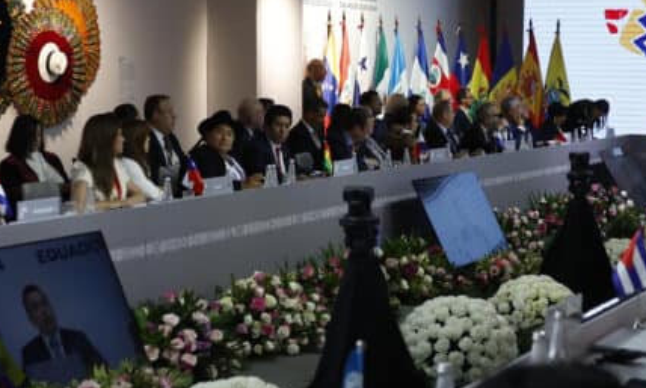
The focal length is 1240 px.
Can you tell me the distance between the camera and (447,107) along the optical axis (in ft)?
31.8

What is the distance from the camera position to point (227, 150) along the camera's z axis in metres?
6.93

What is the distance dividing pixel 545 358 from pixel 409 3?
11.1 meters

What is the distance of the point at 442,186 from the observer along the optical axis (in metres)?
6.44

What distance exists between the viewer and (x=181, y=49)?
35.0 feet

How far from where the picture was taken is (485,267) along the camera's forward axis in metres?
5.94

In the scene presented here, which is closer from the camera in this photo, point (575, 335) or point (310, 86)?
point (575, 335)

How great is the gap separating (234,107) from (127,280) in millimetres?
6358

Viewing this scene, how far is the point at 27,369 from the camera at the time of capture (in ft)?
12.7

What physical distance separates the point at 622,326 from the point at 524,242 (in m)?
2.97

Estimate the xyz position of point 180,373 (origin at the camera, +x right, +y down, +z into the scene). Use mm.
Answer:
(-482, 607, 4207)

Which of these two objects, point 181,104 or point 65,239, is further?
point 181,104

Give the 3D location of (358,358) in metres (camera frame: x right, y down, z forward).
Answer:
(0.07, 0.32, 2.44)

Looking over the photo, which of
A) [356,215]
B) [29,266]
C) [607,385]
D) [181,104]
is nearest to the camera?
[607,385]

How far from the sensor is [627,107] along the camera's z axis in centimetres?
1421

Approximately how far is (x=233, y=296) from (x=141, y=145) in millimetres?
1684

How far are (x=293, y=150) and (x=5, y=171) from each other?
6.55 feet

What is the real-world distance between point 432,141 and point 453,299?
18.3ft

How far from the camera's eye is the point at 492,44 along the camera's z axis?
1527 cm

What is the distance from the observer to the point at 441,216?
6.23m

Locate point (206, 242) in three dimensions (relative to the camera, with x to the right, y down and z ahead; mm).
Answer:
(-474, 196, 5047)

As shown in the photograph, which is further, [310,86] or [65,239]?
[310,86]

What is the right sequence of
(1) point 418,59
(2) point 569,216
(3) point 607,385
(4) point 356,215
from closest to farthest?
(3) point 607,385, (4) point 356,215, (2) point 569,216, (1) point 418,59
